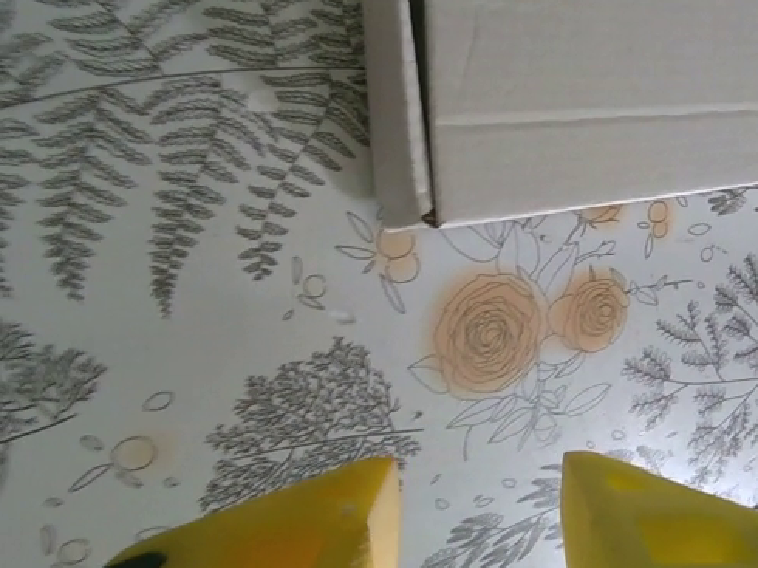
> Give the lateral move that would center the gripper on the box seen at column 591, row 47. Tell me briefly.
Maybe 27 millimeters to the right.
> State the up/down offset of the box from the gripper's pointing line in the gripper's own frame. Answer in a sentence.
Moving 55 millimeters up aligns it.
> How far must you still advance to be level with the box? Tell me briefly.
86 millimeters in the pointing direction.
